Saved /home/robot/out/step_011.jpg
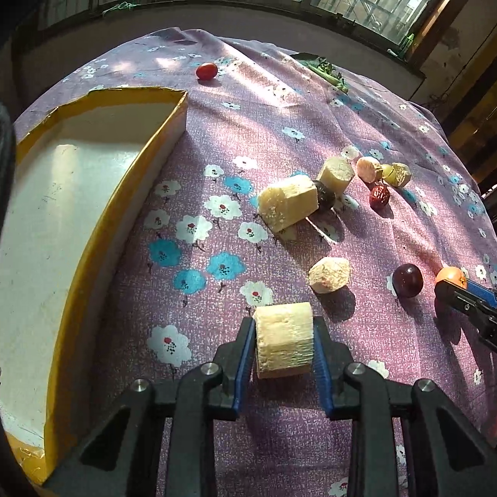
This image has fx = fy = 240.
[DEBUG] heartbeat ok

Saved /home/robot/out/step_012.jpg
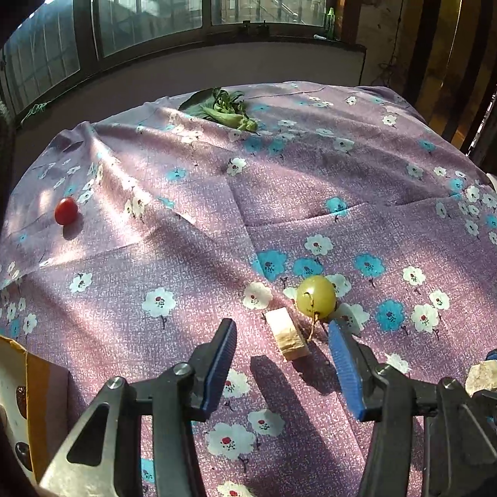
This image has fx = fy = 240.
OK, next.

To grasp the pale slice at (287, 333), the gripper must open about 0.013 m.
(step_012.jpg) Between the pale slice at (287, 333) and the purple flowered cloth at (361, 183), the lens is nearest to the pale slice.
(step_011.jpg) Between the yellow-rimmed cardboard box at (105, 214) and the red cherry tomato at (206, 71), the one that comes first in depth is the yellow-rimmed cardboard box.
